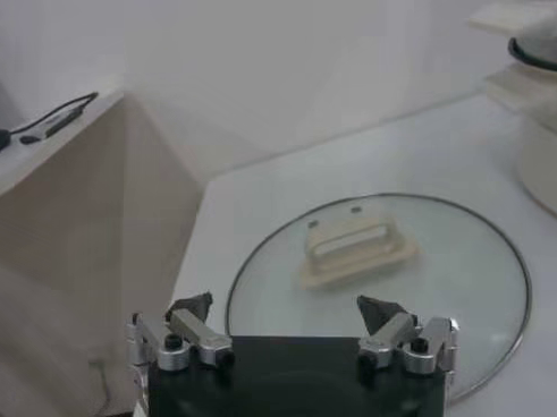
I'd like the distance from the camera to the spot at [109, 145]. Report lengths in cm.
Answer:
67.8
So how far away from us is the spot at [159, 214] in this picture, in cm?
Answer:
75.9
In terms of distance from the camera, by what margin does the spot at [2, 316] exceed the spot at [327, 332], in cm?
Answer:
59.8
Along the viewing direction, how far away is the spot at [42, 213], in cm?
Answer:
76.0
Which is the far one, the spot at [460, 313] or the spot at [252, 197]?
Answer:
spot at [252, 197]
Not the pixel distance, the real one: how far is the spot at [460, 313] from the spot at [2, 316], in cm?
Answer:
107.8
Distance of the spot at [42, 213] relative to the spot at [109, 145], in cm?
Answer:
23.4
